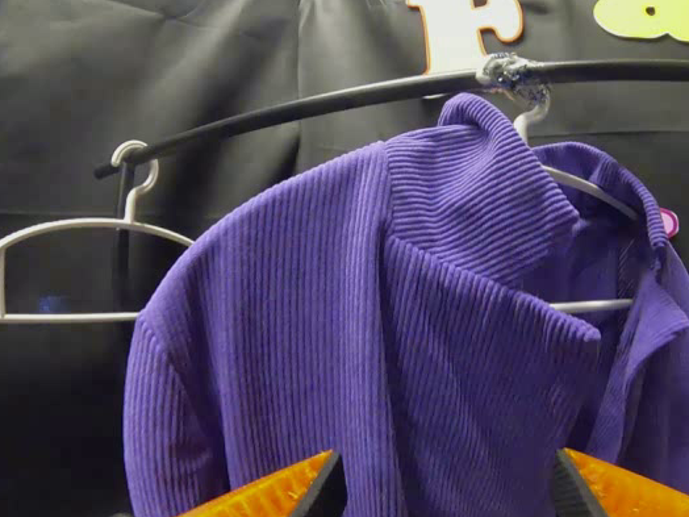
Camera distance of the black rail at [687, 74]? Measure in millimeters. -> 181 mm.
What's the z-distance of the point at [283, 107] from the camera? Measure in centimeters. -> 30.3 cm.
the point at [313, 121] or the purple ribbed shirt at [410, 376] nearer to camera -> The purple ribbed shirt at [410, 376].
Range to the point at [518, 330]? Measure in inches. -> 6.6 in.
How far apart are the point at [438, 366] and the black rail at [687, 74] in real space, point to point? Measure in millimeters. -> 262 mm.
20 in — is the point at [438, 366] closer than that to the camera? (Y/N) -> Y.
